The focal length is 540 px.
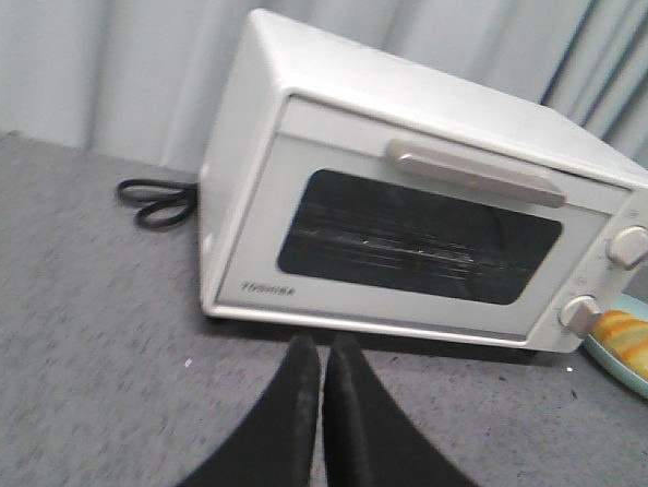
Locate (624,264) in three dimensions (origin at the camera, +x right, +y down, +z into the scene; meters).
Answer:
(0.244, 0.017, 0.442)

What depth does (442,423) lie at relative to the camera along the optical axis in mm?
420

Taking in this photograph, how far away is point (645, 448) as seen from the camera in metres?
0.484

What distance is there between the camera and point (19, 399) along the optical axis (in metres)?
0.315

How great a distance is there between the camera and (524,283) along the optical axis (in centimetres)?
44.9

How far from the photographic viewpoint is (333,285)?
0.403m

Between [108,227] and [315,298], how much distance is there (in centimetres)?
20.2

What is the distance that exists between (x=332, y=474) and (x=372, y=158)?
283 mm

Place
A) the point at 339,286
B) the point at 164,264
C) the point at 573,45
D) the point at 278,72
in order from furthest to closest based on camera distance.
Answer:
the point at 573,45 > the point at 164,264 > the point at 339,286 > the point at 278,72

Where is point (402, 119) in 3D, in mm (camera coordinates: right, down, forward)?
(50, -79, 341)

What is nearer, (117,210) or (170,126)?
(117,210)

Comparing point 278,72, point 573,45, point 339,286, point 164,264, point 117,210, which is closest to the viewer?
point 278,72

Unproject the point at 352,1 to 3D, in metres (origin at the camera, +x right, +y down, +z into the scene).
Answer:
(0.030, -0.251, 0.551)

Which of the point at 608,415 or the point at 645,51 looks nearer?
the point at 608,415

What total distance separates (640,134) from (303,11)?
0.520 metres

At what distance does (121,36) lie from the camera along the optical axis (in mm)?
526

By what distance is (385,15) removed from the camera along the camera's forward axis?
0.584 meters

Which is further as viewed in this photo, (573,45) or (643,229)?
(573,45)

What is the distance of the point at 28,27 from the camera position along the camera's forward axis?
497 millimetres

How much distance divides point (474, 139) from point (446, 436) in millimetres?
219

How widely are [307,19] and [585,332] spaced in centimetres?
41.2

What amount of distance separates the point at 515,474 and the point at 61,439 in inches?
12.11

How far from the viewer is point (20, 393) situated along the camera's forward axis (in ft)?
1.041
